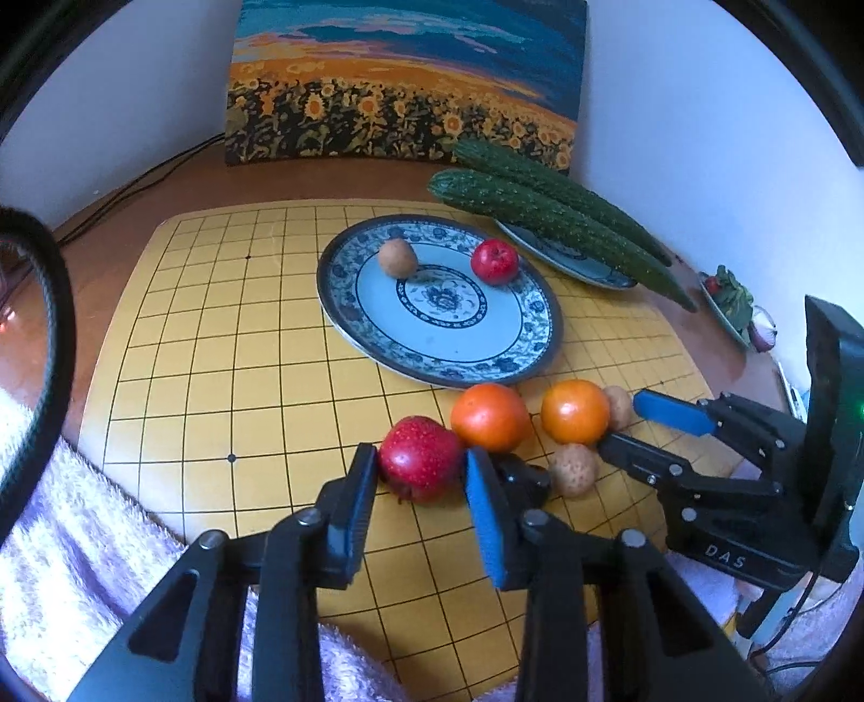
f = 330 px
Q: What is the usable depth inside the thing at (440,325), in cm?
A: 1.1 centimeters
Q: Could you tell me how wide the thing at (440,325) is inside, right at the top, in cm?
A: 13.7 centimeters
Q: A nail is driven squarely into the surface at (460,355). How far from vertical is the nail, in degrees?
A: 5 degrees
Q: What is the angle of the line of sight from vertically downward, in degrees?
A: 42 degrees
